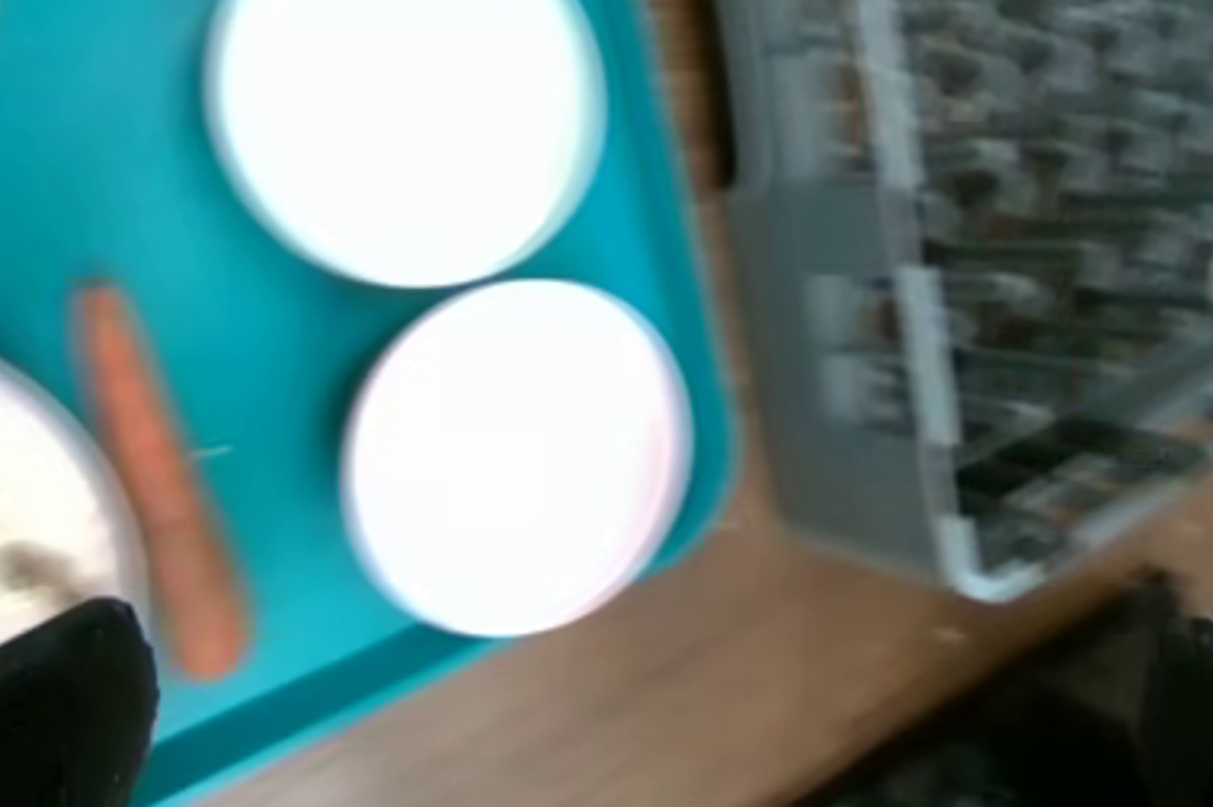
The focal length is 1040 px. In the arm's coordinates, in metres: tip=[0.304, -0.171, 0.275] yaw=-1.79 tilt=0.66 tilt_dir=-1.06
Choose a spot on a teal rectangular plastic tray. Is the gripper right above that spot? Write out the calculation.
Teal rectangular plastic tray: pixel (46, 180)
Spot straight below the gripper: (217, 362)
Error right in the picture ≈ -0.049 m
Error up in the picture ≈ 0.058 m
Picture right, in the arm's axes = (cos(yaw), sin(yaw)) = (cos(-1.79), sin(-1.79)) = (-0.217, -0.976)
Picture up, in the arm's axes = (-sin(yaw), cos(yaw)) = (0.976, -0.217)
Move = error right · picture right + error up · picture up = -0.049 · (-0.217, -0.976) + 0.058 · (0.976, -0.217) = (0.067, 0.035) m
Target = tip + move = (0.304, -0.171) + (0.067, 0.035) = (0.371, -0.136) m
Distance to move = √(0.067² + 0.035²) = 0.076 m
Lined up (within 0.02 m)? 0.076 ≥ 0.02, so no
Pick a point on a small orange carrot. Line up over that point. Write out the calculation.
Small orange carrot: pixel (129, 401)
Spot straight below the gripper: (217, 362)
Error right in the picture ≈ -0.028 m
Error up in the picture ≈ -0.009 m
Picture right, in the arm's axes = (cos(yaw), sin(yaw)) = (cos(-1.79), sin(-1.79)) = (-0.217, -0.976)
Picture up, in the arm's axes = (-sin(yaw), cos(yaw)) = (0.976, -0.217)
Move = error right · picture right + error up · picture up = -0.028 · (-0.217, -0.976) + (-0.009) · (0.976, -0.217) = (-0.003, 0.029) m
Target = tip + move = (0.304, -0.171) + (-0.003, 0.029) = (0.301, -0.142) m
Distance to move = √((-0.003)² + 0.029²) = 0.029 m
Lined up before the move (within 0.02 m)? 0.029 ≥ 0.02, so no
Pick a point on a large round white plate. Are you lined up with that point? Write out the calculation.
Large round white plate: pixel (401, 68)
Spot straight below the gripper: (217, 362)
Error right in the picture ≈ 0.050 m
Error up in the picture ≈ 0.095 m
Picture right, in the arm's axes = (cos(yaw), sin(yaw)) = (cos(-1.79), sin(-1.79)) = (-0.217, -0.976)
Picture up, in the arm's axes = (-sin(yaw), cos(yaw)) = (0.976, -0.217)
Move = error right · picture right + error up · picture up = 0.050 · (-0.217, -0.976) + 0.095 · (0.976, -0.217) = (0.082, -0.069) m
Target = tip + move = (0.304, -0.171) + (0.082, -0.069) = (0.386, -0.240) m
Distance to move = √(0.082² + (-0.069)²) = 0.107 m
Lined up (within 0.02 m)? 0.107 ≥ 0.02, so no
